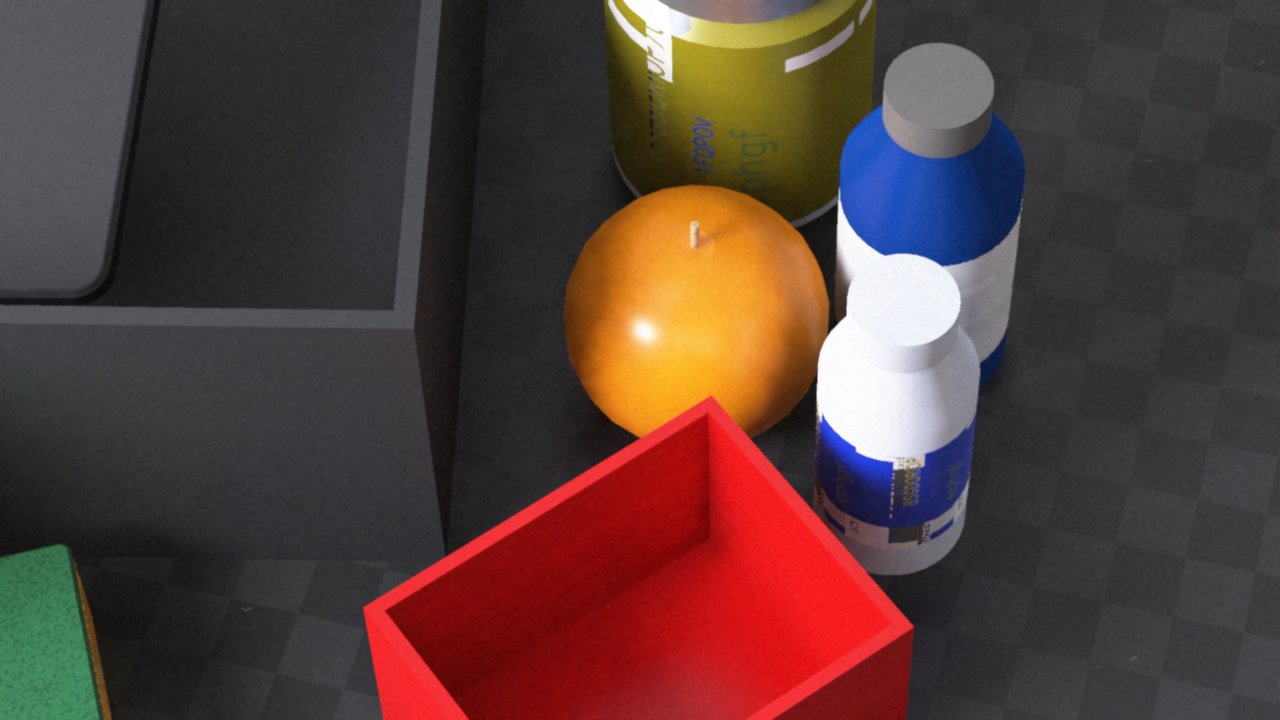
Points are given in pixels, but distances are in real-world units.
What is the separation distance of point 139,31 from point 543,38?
151 mm

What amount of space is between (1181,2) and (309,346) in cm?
34.9

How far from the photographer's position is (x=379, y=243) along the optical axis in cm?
105.6

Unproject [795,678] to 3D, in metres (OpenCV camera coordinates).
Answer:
(0.044, 0.090, 0.968)

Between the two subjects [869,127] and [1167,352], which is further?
[1167,352]

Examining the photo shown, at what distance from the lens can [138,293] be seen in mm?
1048

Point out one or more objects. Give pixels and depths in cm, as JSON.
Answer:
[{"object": "bottle", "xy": [936, 188], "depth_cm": 94.5}]

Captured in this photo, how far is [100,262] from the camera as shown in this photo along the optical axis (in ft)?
3.21

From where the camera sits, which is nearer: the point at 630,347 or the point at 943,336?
the point at 943,336

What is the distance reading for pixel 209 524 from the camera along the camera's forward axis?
0.98 m

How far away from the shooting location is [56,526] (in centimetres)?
98.6

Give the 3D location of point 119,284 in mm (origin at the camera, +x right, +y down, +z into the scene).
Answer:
(-159, -23, 1050)

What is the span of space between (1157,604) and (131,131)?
326mm

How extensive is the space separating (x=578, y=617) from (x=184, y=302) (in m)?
0.17

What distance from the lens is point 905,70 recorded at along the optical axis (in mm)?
939

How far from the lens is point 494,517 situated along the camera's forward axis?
100.4cm

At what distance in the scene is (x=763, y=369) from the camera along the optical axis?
3.177ft
